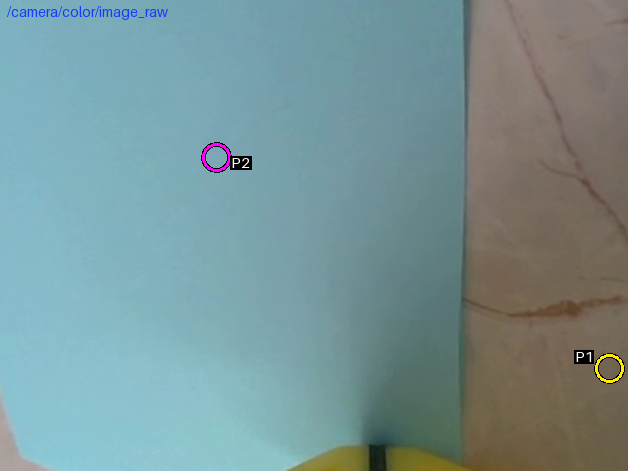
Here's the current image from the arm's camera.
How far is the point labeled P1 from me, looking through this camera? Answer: 0.069 m
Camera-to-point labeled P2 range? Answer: 0.085 m
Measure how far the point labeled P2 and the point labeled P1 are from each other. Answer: 0.055 m
